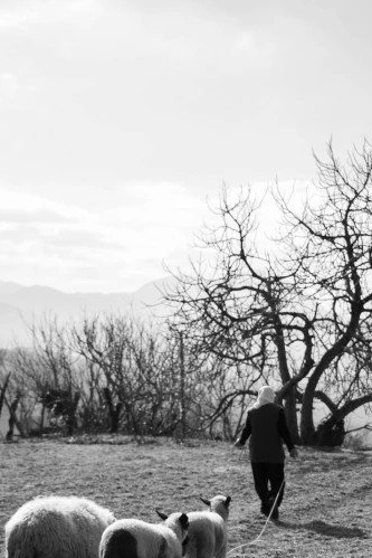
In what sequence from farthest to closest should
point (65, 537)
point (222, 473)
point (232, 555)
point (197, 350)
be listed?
point (197, 350)
point (222, 473)
point (232, 555)
point (65, 537)

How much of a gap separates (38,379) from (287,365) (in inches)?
1280

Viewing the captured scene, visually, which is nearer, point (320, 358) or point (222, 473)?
point (222, 473)

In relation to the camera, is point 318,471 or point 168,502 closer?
point 168,502

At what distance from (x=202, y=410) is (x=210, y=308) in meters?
10.2

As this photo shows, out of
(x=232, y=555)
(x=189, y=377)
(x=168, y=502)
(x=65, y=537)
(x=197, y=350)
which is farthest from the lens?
(x=189, y=377)

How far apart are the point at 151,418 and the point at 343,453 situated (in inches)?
506

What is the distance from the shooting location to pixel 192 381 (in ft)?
111

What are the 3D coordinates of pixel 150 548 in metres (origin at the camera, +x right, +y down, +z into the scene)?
(-0.34, 2.52, 7.38)

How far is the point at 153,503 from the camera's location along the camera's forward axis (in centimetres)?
1383

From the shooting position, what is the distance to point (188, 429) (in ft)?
105

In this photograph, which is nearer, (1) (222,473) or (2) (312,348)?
(1) (222,473)

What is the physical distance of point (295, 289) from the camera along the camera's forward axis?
76.4 ft

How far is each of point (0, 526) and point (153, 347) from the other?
27541mm

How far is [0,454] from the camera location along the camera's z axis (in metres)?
22.3

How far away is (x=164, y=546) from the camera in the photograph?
7.56 m

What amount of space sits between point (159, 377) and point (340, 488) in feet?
68.3

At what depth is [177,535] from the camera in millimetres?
8142

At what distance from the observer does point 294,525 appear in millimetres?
12329

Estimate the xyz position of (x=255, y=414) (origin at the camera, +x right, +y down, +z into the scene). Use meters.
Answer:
(1.14, 2.22, 13.07)

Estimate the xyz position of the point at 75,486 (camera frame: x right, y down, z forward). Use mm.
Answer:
(-2257, 4237, 16208)

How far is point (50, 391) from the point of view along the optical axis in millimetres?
38440

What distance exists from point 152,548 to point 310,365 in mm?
17524
